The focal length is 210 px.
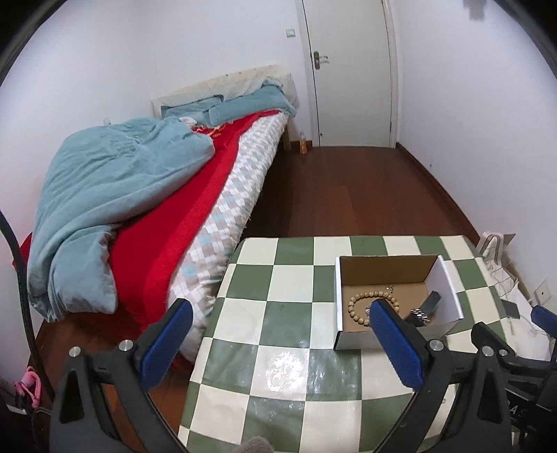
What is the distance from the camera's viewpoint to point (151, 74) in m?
1.604

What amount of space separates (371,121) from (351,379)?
7.627 ft

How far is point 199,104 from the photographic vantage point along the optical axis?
70.06 inches

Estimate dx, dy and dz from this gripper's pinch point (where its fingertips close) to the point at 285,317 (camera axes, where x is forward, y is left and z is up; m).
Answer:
(0.195, -0.008, -0.094)

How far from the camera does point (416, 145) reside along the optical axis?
5.034ft

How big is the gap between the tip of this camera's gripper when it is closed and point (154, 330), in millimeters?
78

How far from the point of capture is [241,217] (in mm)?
590

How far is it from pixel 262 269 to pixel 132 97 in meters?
2.550

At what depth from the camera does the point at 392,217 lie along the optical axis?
116.4 centimetres

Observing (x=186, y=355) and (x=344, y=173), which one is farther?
(x=344, y=173)

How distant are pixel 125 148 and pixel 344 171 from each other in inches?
61.60

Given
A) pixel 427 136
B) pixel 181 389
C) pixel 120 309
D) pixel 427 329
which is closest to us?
pixel 427 329

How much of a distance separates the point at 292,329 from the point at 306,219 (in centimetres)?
97.1

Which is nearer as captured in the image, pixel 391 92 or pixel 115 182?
pixel 115 182

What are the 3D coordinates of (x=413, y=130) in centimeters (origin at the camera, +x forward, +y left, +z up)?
(153.4, -124.1, 100.2)

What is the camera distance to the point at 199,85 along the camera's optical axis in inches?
68.34

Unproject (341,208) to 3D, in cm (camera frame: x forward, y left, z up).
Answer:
(128.0, -37.6, 17.4)

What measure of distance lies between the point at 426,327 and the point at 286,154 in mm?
2135

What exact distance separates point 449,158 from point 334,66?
1371 millimetres

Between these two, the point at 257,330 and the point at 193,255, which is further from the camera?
the point at 193,255

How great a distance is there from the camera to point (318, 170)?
5.641ft

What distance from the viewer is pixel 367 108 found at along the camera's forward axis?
5.838 feet

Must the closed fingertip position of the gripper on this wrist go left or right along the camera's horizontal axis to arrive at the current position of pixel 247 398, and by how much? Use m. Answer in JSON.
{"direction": "left", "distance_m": 0.046}

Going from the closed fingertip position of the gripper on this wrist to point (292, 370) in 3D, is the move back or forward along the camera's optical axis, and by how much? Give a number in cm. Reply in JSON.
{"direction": "forward", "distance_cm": 12.8}

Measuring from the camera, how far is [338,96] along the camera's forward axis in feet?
5.716

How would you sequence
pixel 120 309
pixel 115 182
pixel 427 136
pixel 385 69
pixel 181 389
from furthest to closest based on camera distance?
pixel 385 69 > pixel 427 136 > pixel 181 389 > pixel 115 182 > pixel 120 309

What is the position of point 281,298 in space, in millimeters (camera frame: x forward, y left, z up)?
(355, -2, -104)
